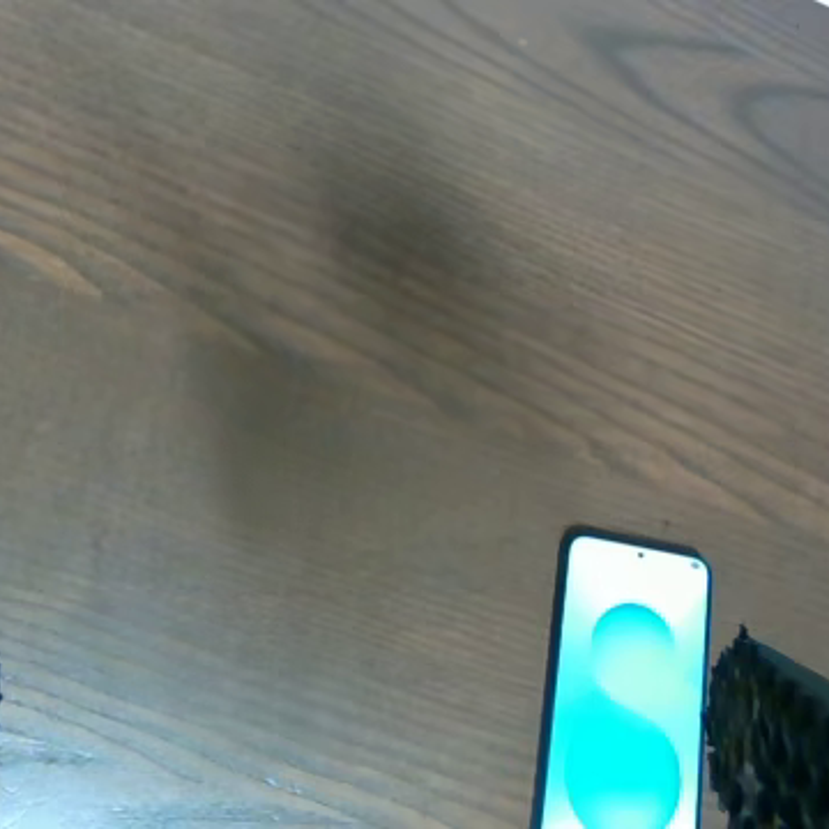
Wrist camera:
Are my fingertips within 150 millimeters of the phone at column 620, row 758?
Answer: no
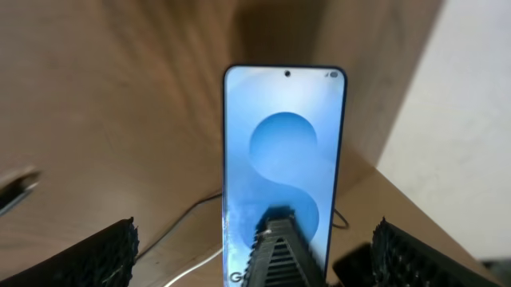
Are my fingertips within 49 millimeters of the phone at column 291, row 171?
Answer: no
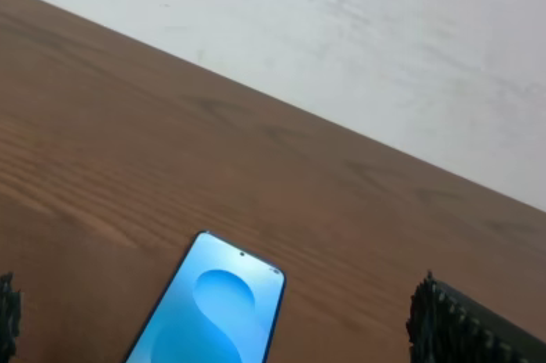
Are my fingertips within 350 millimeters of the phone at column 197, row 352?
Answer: yes
